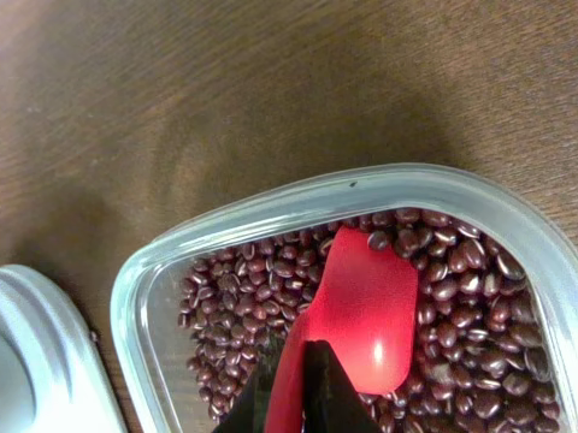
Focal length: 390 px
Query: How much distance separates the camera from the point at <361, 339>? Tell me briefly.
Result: 10.6 centimetres, roughly.
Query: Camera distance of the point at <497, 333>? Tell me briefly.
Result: Close to 10.6 centimetres.
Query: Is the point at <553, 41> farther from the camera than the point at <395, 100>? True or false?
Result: False.
